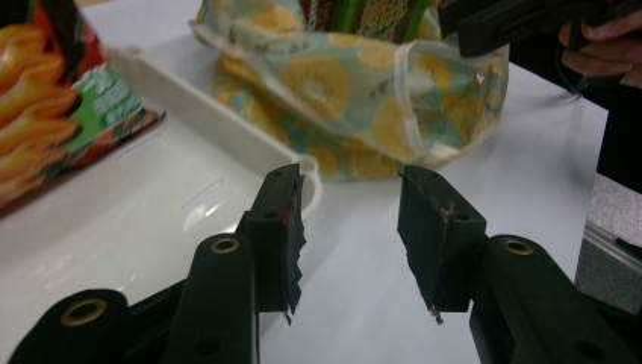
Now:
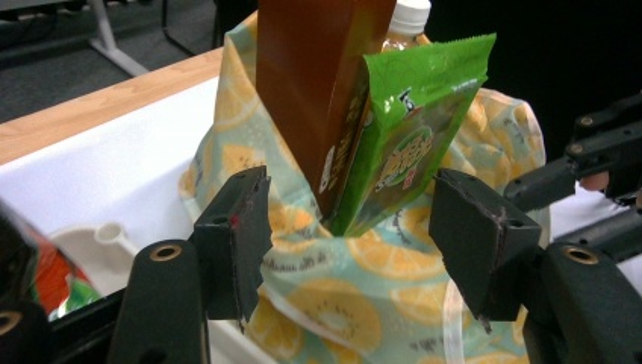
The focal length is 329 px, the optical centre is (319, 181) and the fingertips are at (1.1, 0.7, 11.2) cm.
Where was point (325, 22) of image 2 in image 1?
out of view
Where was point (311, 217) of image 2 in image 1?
[298, 22]
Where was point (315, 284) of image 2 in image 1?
[299, 59]
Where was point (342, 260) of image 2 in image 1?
[322, 46]
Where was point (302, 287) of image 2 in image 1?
[289, 62]
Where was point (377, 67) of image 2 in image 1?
out of view
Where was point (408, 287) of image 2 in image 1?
[369, 49]
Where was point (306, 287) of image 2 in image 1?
[292, 62]
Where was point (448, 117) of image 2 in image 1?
out of view
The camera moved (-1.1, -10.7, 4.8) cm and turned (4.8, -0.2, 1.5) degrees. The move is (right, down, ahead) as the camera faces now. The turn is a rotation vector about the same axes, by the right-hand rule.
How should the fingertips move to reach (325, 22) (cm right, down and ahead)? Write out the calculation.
In image 1: out of view, so can't triangulate
Depth by eye: about 14.9 cm
Right of the camera = (x - centre x) * depth / focal length = (325 - 319) * 14.9 / 329 = 0.3 cm
Down from the camera = (y - centre y) * depth / focal length = (22 - 181) * 14.9 / 329 = -7.2 cm
Offset = (right, down, depth) - fingertips = (0.3, -7.2, 14.9) - (1.1, 0.7, 11.2) = (-0.8, -7.9, 3.7) cm
Is that point where the fingertips would close? no
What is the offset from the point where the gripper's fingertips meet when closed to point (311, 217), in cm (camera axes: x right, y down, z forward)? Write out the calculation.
In image 1: (298, 22)
Lens distortion: small
Without the rotation = (298, 22) rotated by (-4.8, 0.2, -1.5) degrees = (296, 55)
Parallax in y = 55 - 217 = -162 px
Pixels from centre = 55 - 181 = -126 px
Depth = (focal length * move down - pixels from centre * move ahead) / parallax = (329 * (-10.7) - (-126) * 4.8) / (-162) = (-3520.3 - (-604.8)) / (-162) = -2915.5 / (-162) = 18.0 cm
Right of the camera = (x - centre x) * depth / focal length = (311 - 319) * 18.0 / 329 = -0.4 cm
Down from the camera = (y - centre y) * depth / focal length = (217 - 181) * 18.0 / 329 = 2.0 cm
Offset = (right, down, depth) - fingertips = (-0.4, 2.0, 18.0) - (1.1, 0.7, 11.2) = (-1.5, 1.3, 6.8) cm
Is that point where the fingertips would close? no
